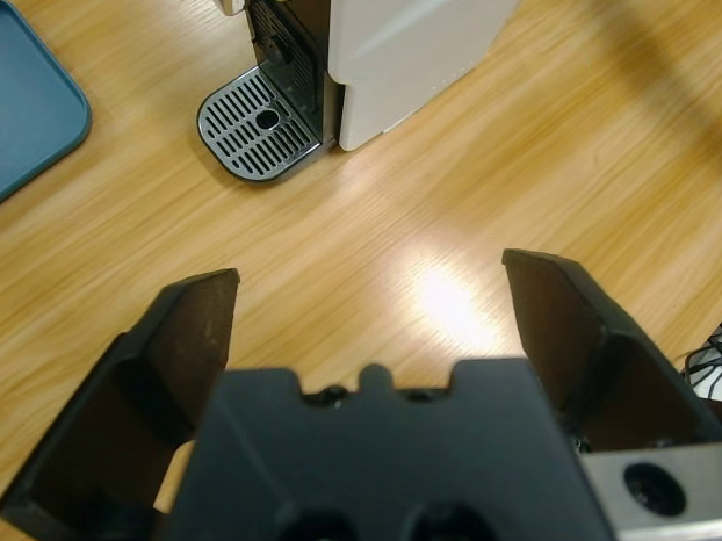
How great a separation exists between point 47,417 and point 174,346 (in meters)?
0.282

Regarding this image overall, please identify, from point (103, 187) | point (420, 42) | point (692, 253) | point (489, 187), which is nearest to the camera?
point (420, 42)

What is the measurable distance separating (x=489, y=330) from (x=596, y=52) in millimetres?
334

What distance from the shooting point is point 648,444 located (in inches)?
2.52

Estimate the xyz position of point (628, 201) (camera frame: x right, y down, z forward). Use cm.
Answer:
(28.5, -7.3, 36.7)

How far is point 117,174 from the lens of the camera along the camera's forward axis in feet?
0.970

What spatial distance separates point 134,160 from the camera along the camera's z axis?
11.79 inches

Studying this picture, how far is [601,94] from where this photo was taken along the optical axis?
0.381 meters

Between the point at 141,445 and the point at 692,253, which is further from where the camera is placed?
the point at 692,253

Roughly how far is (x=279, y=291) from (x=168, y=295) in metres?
0.210

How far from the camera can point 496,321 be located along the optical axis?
326 mm

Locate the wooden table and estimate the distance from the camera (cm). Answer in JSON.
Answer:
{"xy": [450, 202], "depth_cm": 33.7}

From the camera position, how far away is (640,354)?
0.069 metres

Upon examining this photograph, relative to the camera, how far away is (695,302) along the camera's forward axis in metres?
0.362

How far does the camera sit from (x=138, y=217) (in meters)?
0.293

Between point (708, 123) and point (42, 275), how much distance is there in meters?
0.702

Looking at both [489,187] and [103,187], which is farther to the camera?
[489,187]

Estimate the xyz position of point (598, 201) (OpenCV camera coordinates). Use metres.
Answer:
(0.248, -0.072, 0.361)
